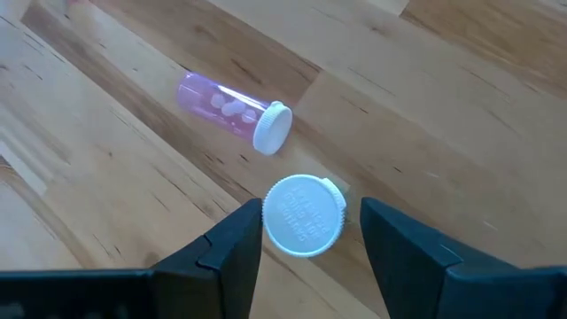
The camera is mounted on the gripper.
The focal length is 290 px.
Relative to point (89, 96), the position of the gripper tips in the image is lower.
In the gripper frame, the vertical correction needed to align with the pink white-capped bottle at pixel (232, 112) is 2.2 centimetres up.
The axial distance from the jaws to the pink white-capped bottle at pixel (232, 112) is 7.5 centimetres.
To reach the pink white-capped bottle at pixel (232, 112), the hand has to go left.
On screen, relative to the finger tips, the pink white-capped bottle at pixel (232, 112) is higher.
